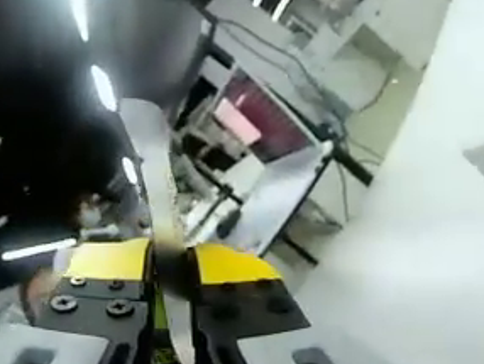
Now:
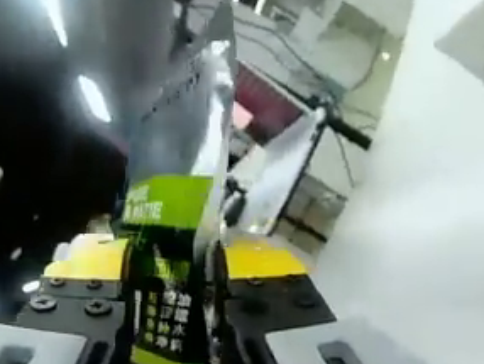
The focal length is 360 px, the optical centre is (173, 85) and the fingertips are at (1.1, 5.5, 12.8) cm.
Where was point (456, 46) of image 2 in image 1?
[480, 159]
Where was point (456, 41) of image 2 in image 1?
[481, 155]
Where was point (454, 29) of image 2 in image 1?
[482, 147]
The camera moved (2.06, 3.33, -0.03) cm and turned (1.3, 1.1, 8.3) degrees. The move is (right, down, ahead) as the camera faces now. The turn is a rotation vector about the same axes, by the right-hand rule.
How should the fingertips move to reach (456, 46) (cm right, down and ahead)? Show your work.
Match in image 1: (480, 159)
Lens distortion: too large to triangulate
Estimated depth ≈ 13.7 cm
Right of the camera ≈ 14.0 cm
Down from the camera ≈ -2.0 cm
Offset = (right, down, depth) - fingertips = (14.0, -2.0, 13.7) - (1.1, 5.5, 12.8) = (12.9, -7.5, 0.9) cm
If I closed now, would that point be between the fingertips? no
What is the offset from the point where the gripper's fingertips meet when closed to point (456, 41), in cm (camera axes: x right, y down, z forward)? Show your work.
Match in image 1: (481, 155)
Lens distortion: too large to triangulate
Estimated depth ≈ 13.6 cm
Right of the camera ≈ 13.9 cm
Down from the camera ≈ -2.2 cm
Offset = (right, down, depth) - fingertips = (13.9, -2.2, 13.6) - (1.1, 5.5, 12.8) = (12.8, -7.7, 0.8) cm
If I closed now, would that point be between the fingertips? no
